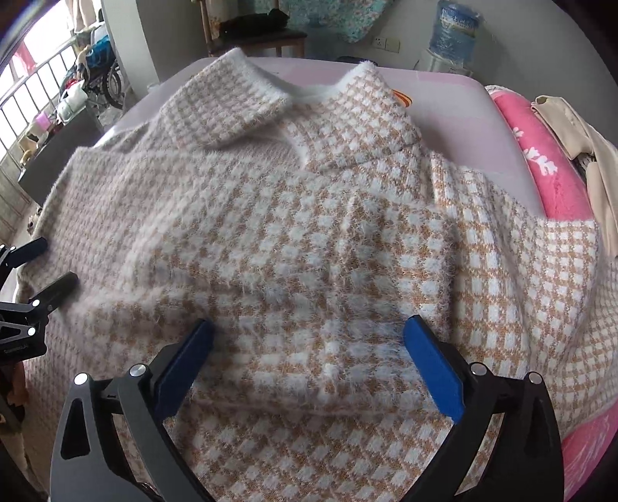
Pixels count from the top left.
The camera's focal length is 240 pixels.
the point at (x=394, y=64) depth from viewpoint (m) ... 1.06
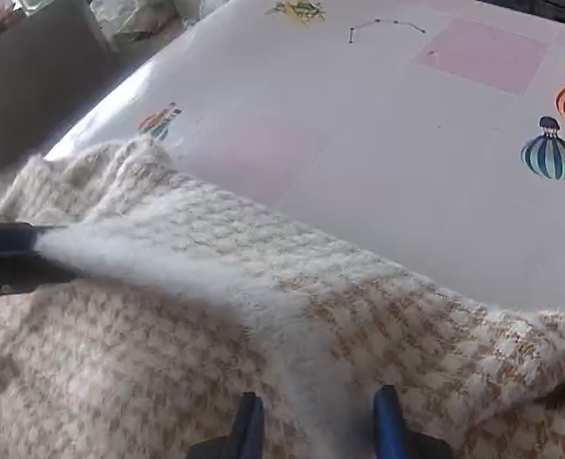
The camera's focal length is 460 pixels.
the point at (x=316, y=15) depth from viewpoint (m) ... 0.42
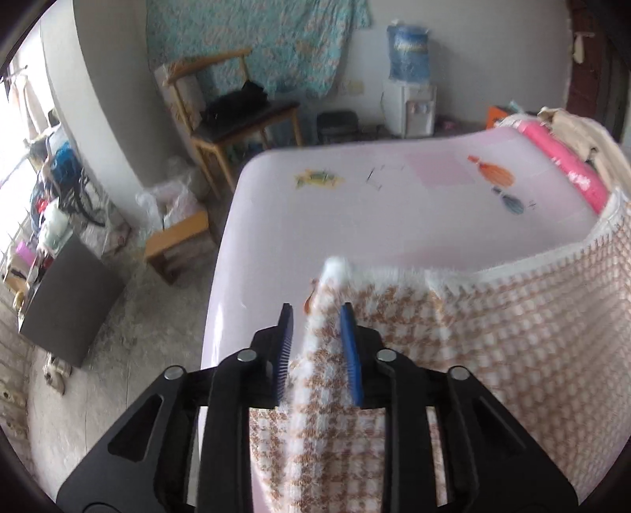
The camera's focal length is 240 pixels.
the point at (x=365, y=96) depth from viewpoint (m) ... 1.32
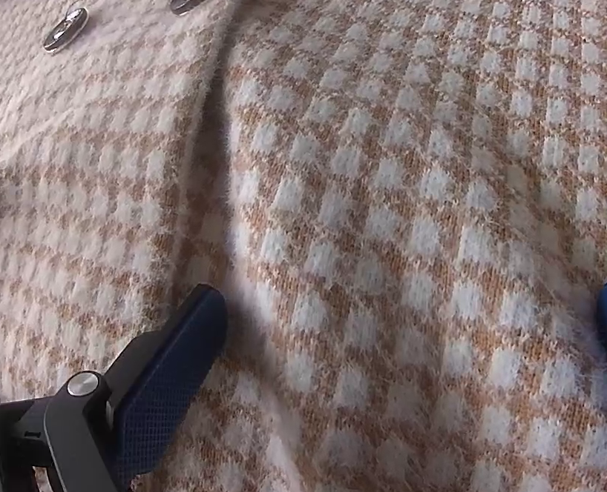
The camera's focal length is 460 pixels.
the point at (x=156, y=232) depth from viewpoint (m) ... 0.12
